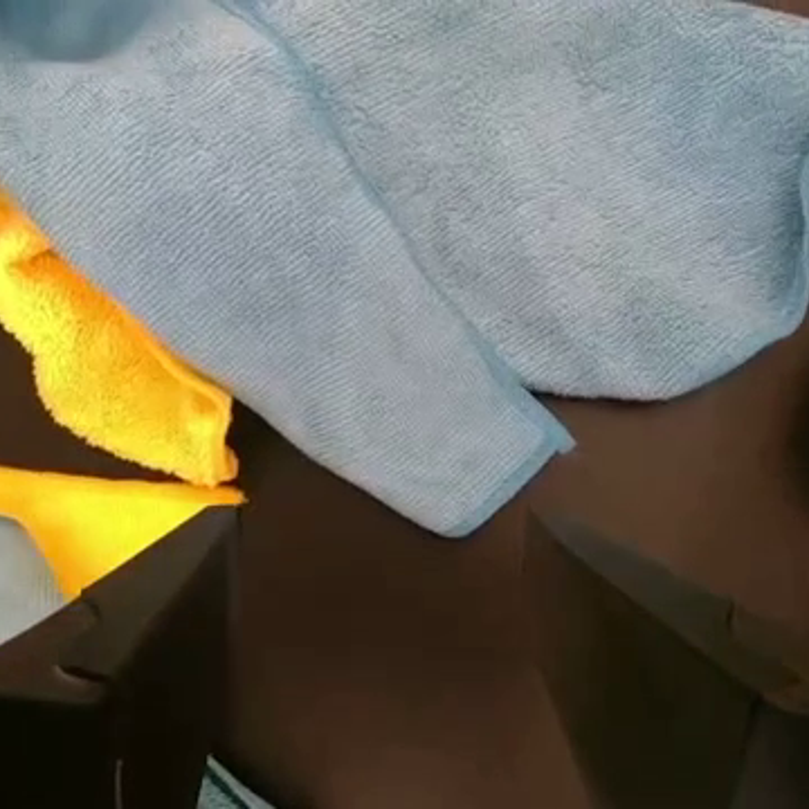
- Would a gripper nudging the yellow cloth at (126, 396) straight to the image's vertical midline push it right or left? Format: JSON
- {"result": "right"}
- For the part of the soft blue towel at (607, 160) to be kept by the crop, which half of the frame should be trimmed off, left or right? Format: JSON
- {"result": "left"}
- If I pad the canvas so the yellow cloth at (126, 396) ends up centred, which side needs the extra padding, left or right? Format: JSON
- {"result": "left"}
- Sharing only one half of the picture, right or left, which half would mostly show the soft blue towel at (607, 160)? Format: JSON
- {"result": "right"}
